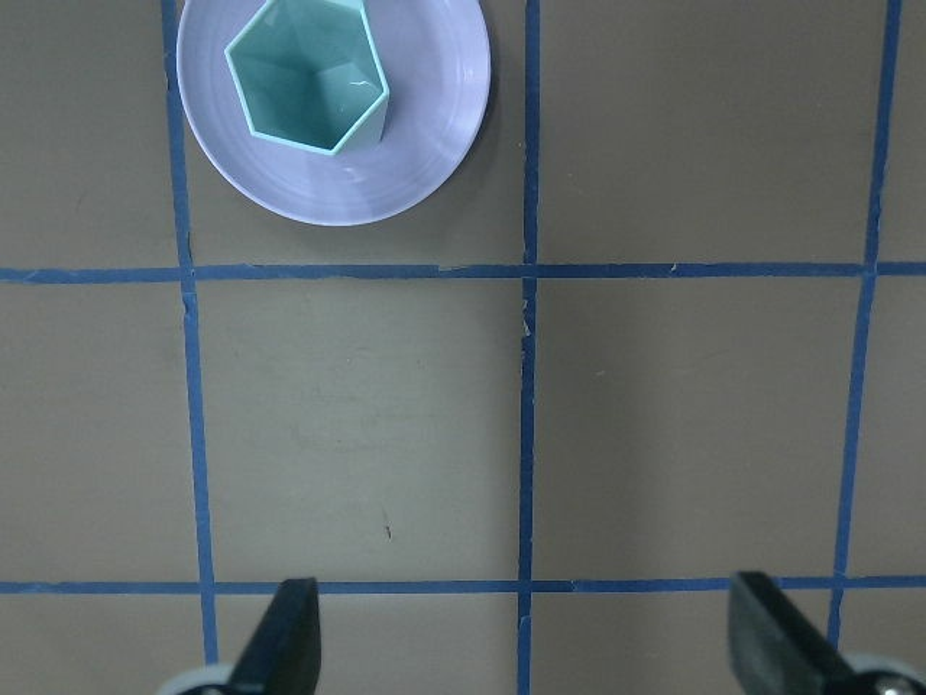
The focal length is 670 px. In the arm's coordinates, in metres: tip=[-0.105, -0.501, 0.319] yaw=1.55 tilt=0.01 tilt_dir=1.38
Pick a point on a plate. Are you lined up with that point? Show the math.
Plate: pixel (431, 42)
Going straight down, the gripper lands at: (480, 376)
Gap right in the picture ≈ -0.029 m
Gap up in the picture ≈ 0.228 m
Picture right, in the arm's axes = (cos(yaw), sin(yaw)) = (cos(1.55), sin(1.55)) = (0.021, 1.000)
Picture up, in the arm's axes = (-sin(yaw), cos(yaw)) = (-1.000, 0.021)
Move = gap right × picture right + gap up × picture up = -0.029 × (0.021, 1.000) + 0.228 × (-1.000, 0.021) = (-0.229, -0.024) m
New position = tip + move = (-0.105, -0.501) + (-0.229, -0.024) = (-0.334, -0.525) m
Distance to move = √((-0.229)² + (-0.024)²) = 0.230 m
Lined up (within 0.02 m)? 0.230 ≥ 0.02, so no
